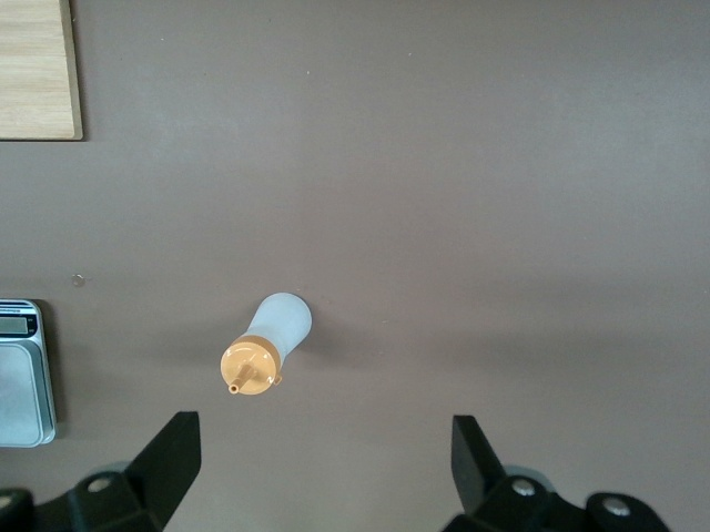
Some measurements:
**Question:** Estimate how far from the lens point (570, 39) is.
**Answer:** ~0.47 meters

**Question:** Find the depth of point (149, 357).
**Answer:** ~0.57 meters

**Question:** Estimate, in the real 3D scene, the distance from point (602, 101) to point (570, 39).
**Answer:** ~0.08 meters

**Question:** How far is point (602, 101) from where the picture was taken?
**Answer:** ~0.48 meters

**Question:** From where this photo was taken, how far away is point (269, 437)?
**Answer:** ~0.59 meters

